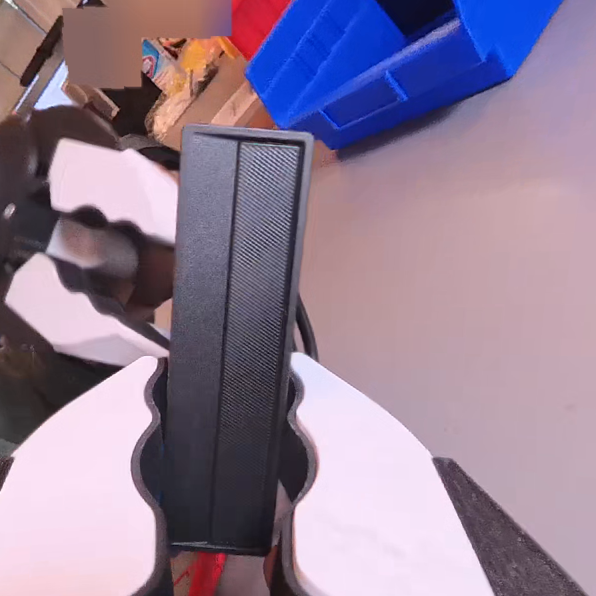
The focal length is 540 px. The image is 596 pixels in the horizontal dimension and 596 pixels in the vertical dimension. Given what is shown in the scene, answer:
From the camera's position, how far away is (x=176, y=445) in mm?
103

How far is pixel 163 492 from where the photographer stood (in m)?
0.104

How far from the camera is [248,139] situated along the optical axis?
0.339 feet

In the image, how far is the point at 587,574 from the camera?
0.151m

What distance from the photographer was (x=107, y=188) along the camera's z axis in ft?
0.647

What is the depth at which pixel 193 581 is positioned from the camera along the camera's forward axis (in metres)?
0.241

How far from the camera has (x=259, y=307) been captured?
10.4 cm

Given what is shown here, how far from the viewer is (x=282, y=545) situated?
0.072 metres
